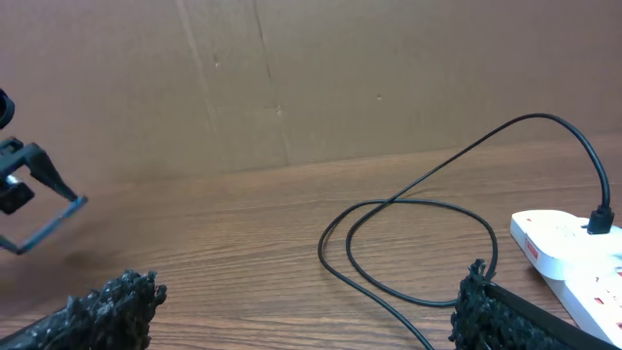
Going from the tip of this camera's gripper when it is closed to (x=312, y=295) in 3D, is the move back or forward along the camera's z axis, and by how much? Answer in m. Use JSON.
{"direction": "forward", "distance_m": 0.240}

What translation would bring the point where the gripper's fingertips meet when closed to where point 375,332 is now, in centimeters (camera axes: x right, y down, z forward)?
(6.1, 10.8, 18.7)

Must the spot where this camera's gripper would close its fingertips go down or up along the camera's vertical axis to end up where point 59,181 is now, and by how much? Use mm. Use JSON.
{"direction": "up", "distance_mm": 25}

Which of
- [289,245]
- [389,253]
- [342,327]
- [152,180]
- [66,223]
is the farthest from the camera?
[152,180]

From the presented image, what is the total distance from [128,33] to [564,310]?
75.8 centimetres

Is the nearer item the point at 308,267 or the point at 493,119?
the point at 308,267

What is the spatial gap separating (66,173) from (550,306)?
952mm

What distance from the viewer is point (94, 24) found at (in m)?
0.602

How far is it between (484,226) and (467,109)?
10.46 inches

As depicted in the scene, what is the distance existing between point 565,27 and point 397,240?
441 millimetres

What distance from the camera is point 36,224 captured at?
63.4 cm

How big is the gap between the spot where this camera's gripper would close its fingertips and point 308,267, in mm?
289

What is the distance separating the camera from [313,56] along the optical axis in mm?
568

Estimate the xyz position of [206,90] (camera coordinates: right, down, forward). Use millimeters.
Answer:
(-202, -164, 625)

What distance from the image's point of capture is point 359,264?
0.363 meters

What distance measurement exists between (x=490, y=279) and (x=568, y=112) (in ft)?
1.360

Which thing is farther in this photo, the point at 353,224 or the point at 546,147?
the point at 546,147

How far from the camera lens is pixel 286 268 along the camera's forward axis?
37.9 cm

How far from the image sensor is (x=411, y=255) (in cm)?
36.0

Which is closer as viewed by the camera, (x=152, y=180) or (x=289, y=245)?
(x=289, y=245)

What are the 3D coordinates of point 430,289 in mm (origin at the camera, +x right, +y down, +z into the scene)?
(122, 115, 314)

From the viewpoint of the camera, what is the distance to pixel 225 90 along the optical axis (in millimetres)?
619

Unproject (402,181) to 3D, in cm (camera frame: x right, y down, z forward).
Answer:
(15.6, 1.2, 51.8)

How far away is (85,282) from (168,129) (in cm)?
34.6

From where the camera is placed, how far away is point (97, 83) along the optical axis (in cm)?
65.2

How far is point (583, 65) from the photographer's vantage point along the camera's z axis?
1.668ft

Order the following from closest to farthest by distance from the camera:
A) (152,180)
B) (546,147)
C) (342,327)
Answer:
(342,327) < (546,147) < (152,180)
